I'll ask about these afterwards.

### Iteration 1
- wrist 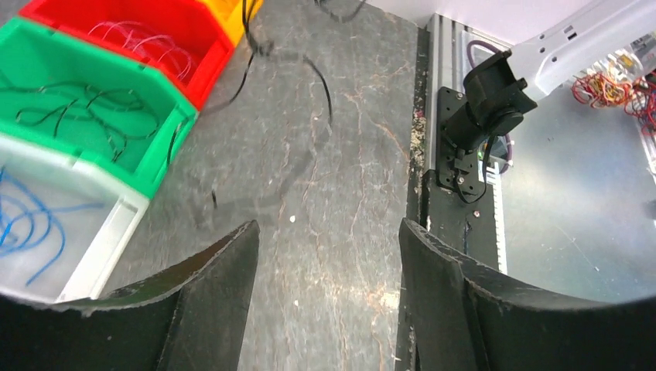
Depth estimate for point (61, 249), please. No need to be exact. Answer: 318 mm.
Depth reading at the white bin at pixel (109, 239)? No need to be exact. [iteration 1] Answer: 303 mm.

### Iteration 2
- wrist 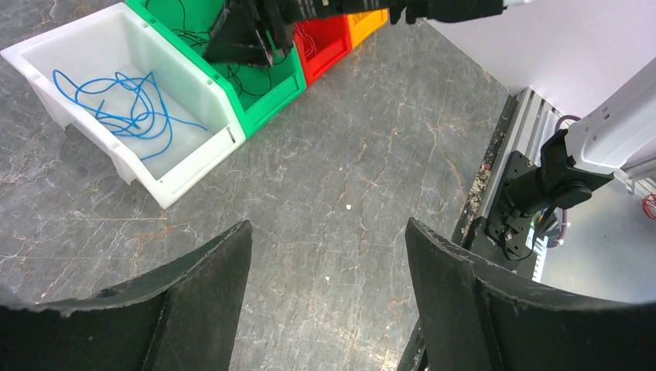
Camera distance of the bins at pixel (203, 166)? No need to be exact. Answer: 351 mm.
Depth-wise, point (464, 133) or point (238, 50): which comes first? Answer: Point (238, 50).
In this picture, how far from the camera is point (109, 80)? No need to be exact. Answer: 381 mm.
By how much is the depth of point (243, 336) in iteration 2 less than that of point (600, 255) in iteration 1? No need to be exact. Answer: 200 mm.
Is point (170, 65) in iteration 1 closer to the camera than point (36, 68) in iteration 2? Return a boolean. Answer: False
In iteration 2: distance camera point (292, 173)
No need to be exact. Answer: 429 mm.
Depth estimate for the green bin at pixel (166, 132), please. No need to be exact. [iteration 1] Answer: 359 mm.
